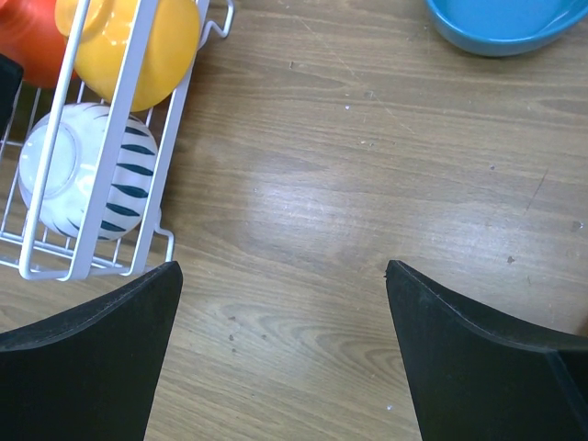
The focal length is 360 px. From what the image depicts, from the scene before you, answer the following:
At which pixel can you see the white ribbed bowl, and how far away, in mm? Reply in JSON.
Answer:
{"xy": [77, 179], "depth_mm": 247}

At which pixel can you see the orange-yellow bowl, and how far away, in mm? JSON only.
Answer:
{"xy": [171, 46], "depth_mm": 258}

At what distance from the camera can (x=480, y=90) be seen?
0.271 m

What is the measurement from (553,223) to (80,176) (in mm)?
330

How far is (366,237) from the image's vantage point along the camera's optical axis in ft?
0.930

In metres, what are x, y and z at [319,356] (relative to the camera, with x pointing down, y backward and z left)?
(0.105, -0.284, -0.018)

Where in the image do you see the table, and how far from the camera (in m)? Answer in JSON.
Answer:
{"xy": [367, 230], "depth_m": 0.284}

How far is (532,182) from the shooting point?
255 millimetres

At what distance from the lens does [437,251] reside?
0.879 ft

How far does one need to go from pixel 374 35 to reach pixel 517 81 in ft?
0.383

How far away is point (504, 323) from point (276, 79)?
0.289 meters

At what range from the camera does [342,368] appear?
10.95 inches

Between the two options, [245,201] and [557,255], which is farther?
[245,201]

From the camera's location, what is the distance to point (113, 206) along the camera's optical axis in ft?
0.850

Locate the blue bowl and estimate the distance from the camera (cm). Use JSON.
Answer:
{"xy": [501, 23], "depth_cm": 26.6}

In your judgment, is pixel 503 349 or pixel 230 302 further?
pixel 230 302

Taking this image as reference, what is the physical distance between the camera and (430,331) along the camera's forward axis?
0.330ft

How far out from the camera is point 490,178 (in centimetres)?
26.3

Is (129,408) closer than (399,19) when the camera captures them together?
Yes

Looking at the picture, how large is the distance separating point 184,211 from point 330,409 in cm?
20.8

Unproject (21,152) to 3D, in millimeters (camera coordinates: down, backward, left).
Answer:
(-50, -258, 199)
